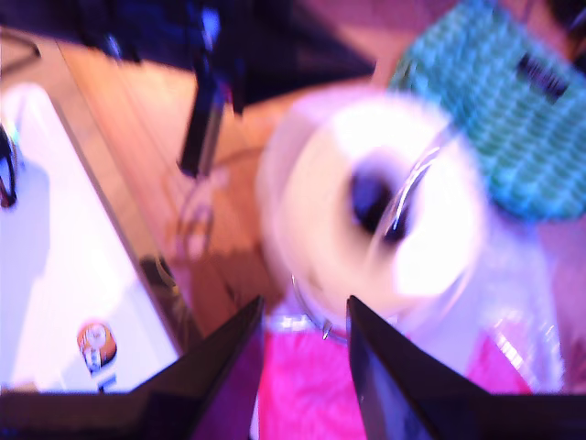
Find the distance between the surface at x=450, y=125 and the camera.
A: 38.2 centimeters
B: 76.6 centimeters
A
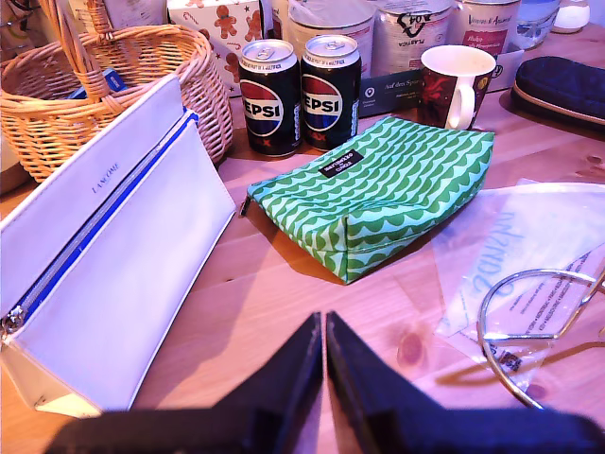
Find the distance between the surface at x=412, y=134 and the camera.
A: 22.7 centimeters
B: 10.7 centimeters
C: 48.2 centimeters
C
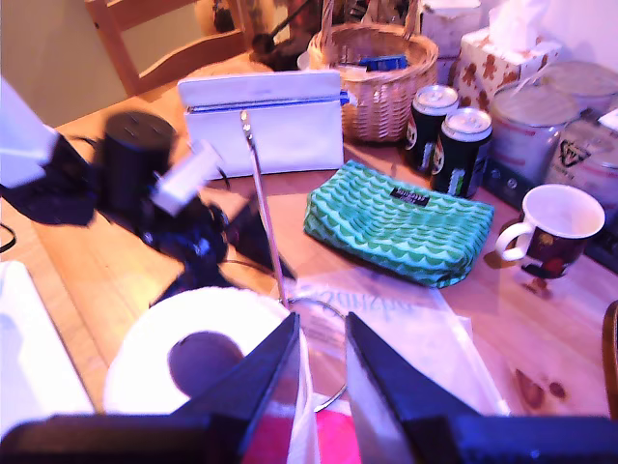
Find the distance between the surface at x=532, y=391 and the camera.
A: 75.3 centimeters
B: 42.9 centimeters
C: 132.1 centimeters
B
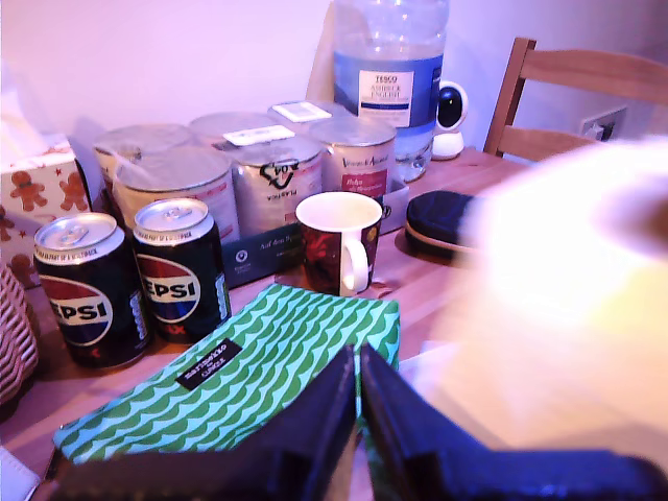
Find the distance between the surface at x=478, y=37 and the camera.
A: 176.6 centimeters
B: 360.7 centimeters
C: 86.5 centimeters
C
